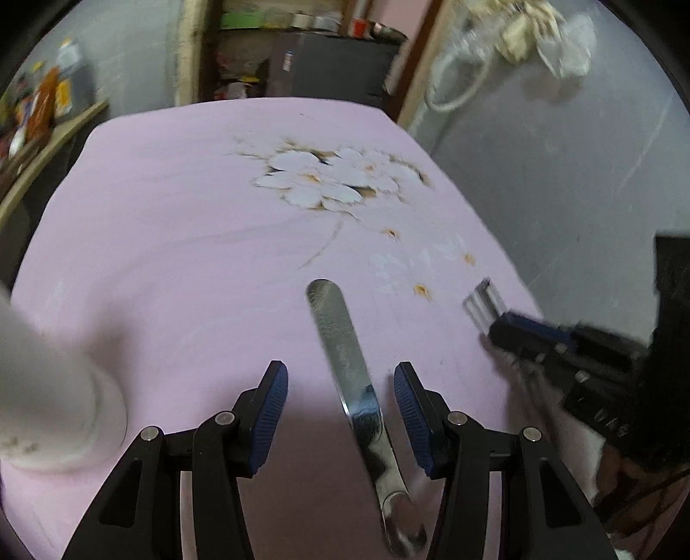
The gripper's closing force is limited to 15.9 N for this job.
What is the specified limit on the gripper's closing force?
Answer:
15.9 N
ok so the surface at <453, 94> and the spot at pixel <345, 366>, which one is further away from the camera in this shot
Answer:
The surface at <453, 94>, it's more distant.
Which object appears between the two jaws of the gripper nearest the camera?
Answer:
A shiny metal utensil
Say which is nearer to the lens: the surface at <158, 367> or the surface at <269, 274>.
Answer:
The surface at <158, 367> is closest.
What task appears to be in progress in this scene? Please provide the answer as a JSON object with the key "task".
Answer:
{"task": "handling metal utensils with grippers"}
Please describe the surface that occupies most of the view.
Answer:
The surface is a pale pink covering decorated with white flowers.
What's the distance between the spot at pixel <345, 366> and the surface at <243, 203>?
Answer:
The distance is about 14.4 centimeters.
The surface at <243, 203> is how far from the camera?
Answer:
About 18.6 centimeters from the camera.
